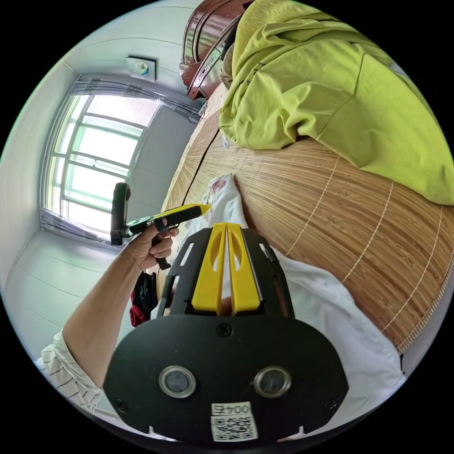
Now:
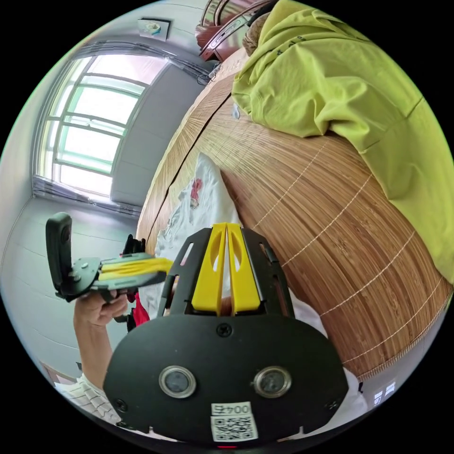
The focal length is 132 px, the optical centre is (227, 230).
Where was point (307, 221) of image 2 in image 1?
[297, 211]
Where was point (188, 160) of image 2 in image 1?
[191, 192]
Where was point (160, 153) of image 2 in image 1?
[163, 192]
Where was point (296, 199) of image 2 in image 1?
[284, 197]
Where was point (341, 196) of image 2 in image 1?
[319, 182]
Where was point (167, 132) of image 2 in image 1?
[168, 171]
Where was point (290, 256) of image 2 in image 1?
[290, 246]
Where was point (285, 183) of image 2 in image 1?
[273, 188]
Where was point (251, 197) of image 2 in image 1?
[248, 209]
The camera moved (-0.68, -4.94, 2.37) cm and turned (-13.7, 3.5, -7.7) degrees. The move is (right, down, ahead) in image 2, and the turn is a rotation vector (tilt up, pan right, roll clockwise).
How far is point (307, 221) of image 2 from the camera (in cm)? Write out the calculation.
In image 1: (297, 211)
Lens distortion: too large to triangulate
Depth ~ 17.2 cm
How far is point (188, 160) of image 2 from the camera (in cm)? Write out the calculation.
In image 1: (191, 192)
Lens distortion: too large to triangulate
Depth ~ 62.5 cm
